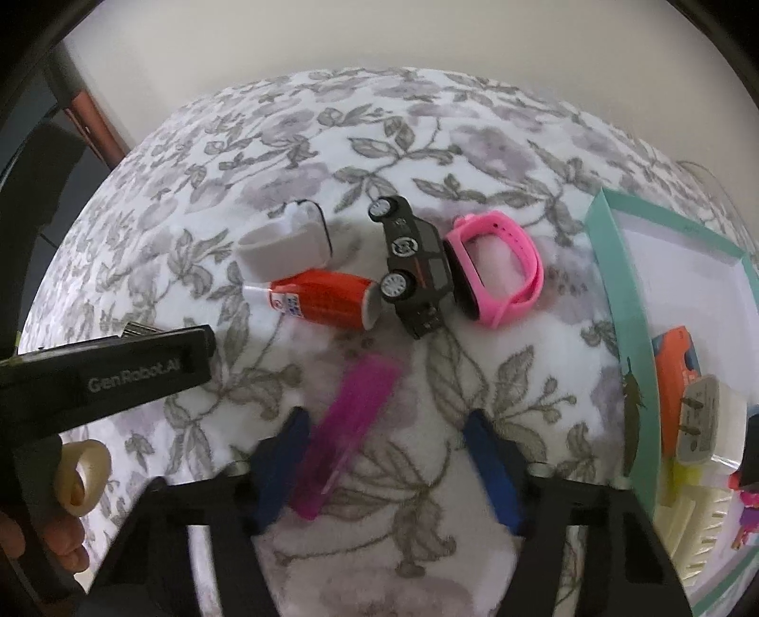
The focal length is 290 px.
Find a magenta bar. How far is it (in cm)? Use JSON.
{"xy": [348, 427], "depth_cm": 11.8}
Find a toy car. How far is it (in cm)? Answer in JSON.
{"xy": [415, 266], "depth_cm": 11.4}
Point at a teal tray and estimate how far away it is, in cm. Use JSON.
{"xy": [616, 304], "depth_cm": 12.1}
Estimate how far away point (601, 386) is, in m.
0.116
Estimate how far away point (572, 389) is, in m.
0.118
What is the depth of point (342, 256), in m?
0.158
